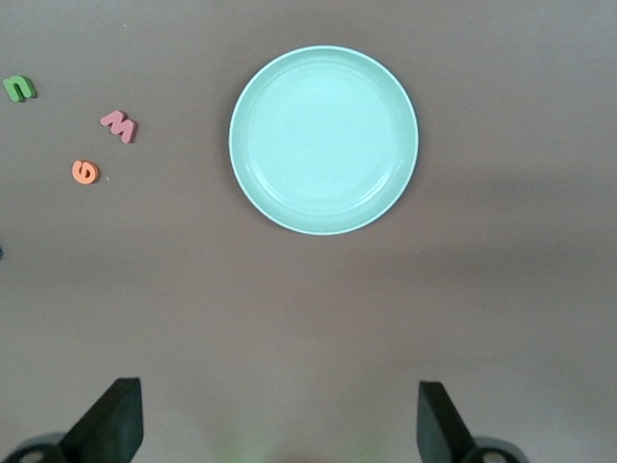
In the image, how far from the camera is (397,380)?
618 mm

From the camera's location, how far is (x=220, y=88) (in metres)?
0.496

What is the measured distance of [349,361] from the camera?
1.995 feet

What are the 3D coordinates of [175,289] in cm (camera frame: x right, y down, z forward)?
(-16.2, 7.1, 57.5)

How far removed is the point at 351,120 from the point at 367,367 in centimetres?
31.6

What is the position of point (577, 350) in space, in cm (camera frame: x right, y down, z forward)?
(34.9, 15.4, 60.3)

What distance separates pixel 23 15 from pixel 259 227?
1.070ft

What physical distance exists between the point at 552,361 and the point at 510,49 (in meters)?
0.397

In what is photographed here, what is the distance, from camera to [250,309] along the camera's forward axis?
58.3 centimetres

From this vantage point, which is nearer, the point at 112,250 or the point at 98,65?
the point at 98,65

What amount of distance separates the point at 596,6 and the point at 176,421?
2.299 feet

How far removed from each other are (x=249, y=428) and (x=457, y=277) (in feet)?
1.129

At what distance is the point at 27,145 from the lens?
1.697ft

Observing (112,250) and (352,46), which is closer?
(352,46)

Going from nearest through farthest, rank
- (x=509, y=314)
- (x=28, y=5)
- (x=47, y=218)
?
(x=28, y=5) < (x=47, y=218) < (x=509, y=314)

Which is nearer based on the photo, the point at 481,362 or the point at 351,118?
the point at 351,118

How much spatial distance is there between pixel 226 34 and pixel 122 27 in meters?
0.107

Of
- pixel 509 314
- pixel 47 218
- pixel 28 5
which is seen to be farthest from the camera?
pixel 509 314

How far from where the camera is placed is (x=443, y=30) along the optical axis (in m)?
0.476

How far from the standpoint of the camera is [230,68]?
1.608 ft

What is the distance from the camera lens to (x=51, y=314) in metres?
0.587

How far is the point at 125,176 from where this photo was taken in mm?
529

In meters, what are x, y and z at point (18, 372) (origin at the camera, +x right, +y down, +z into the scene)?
(-0.376, 0.183, 0.615)
